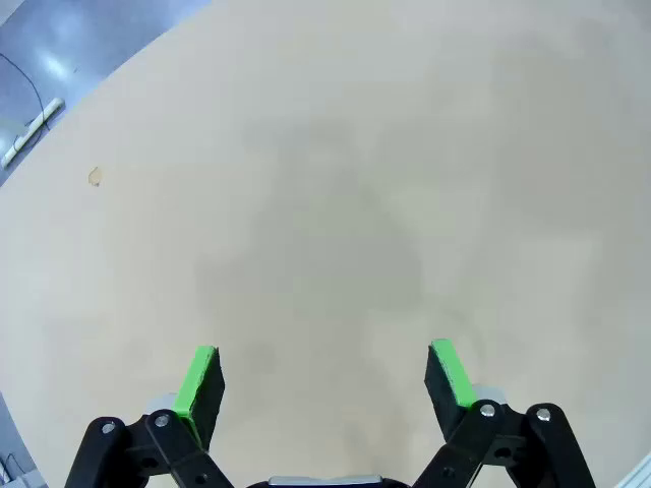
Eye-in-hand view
What distance separates the bare tan tabletop at (336, 182) from the camera?

26.3 cm.

In this picture, how far from the camera is the surface at (78, 277)?

28.1 cm.

What is the depth value of the surface at (556, 165)?

24.6 cm.

What's the camera depth reading for the surface at (267, 96)?

27.8 cm.

